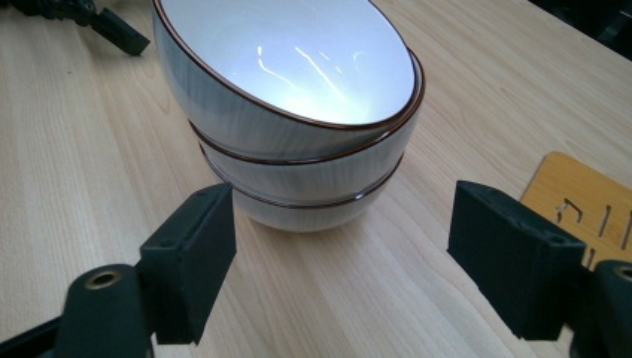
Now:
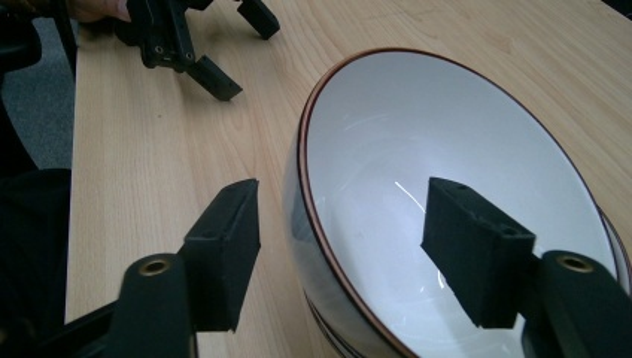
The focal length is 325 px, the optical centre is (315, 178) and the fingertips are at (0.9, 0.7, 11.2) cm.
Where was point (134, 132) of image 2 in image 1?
[43, 87]
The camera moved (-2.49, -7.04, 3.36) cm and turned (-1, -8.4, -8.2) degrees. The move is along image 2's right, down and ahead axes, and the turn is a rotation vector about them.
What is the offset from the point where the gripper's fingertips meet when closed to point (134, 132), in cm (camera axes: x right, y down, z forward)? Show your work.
In image 1: (43, 87)
Lens distortion: small
Corrected for the turn = (43, 87) rotated by (1, 8.4, 8.2) degrees = (128, 59)
Shift in y = 59 - 132 = -73 px
Pixels from centre = 59 - 178 = -119 px
Depth = (focal length · move down - pixels from centre · move ahead) / shift = (325 · (-7.04) - (-119) · 3.36) / (-73) = (-2288 - (-399.84)) / (-73) = -1888.16 / (-73) = 25.9 cm
Right of the camera ≈ -14.5 cm
Down from the camera ≈ -3.8 cm
From the fingertips = (right, down, depth) - fingertips = (-14.5, -3.8, 25.9) - (0.9, 0.7, 11.2) = (-15.4, -4.5, 14.7) cm
Would the fingertips close on that exact spot? no
